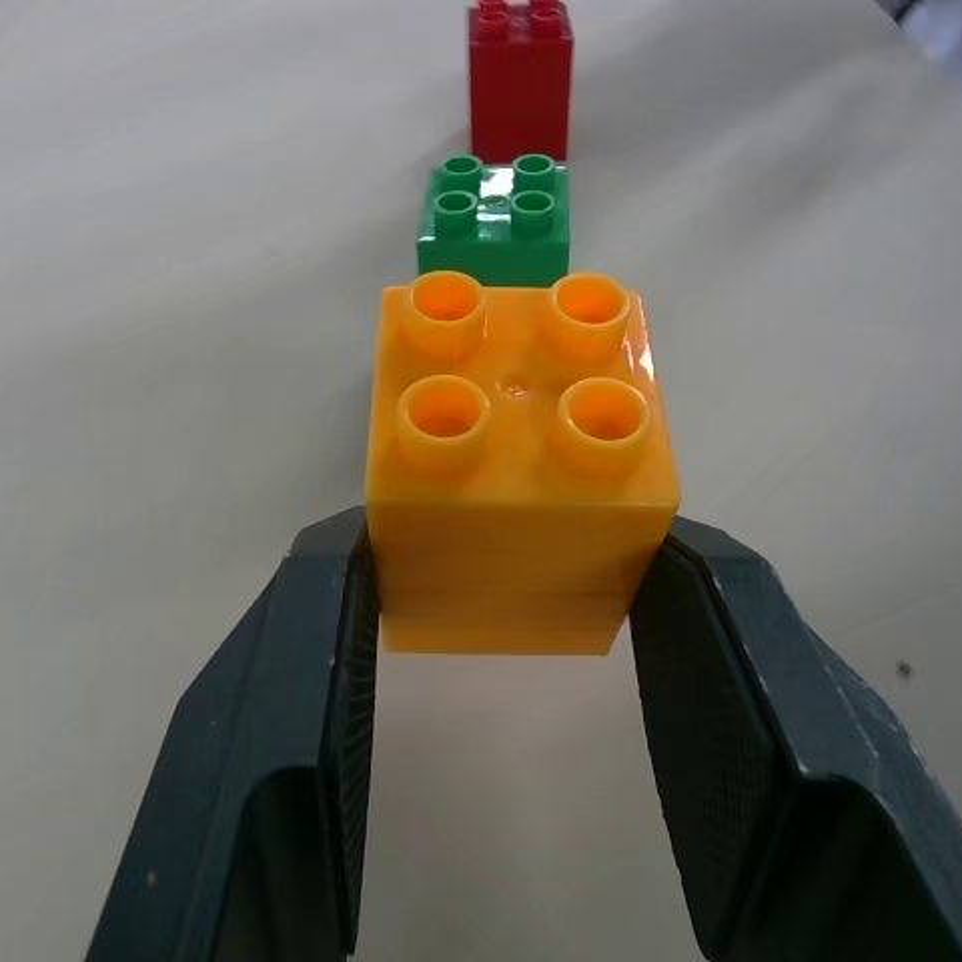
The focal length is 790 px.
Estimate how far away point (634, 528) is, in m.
0.084
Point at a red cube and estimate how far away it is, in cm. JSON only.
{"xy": [520, 45], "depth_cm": 20.9}
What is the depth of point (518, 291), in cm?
10.2
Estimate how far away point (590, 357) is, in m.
0.093
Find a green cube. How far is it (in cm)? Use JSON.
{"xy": [494, 221], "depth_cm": 17.4}
